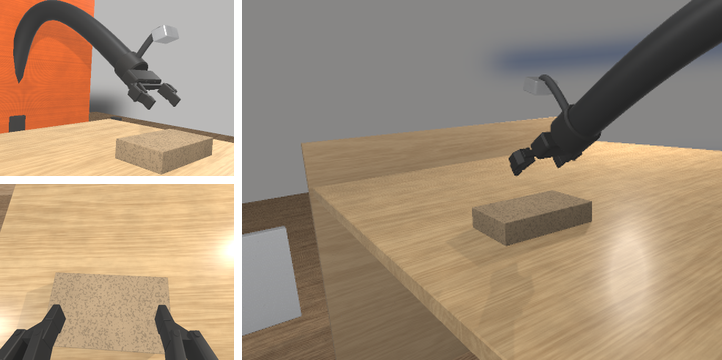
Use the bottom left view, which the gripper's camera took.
Question: distance from camera to the box?
[a] 86 cm
[b] 19 cm
[c] 183 cm
[d] 40 cm
Answer: b

